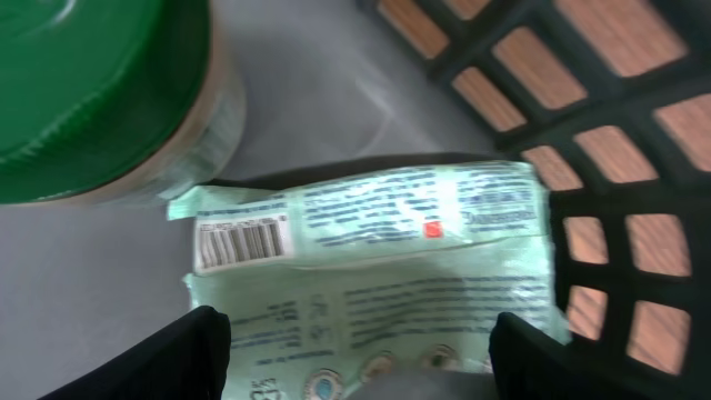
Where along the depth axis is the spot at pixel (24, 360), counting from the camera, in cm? About 11.5 cm from the camera.
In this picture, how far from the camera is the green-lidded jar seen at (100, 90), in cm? Roughly 4.8 cm.
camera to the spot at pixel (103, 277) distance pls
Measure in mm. Looks like 119 mm.
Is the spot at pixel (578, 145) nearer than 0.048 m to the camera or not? No
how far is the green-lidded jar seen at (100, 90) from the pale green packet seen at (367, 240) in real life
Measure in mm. About 78 mm.
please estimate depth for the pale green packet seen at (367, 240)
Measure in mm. Its depth is about 112 mm.
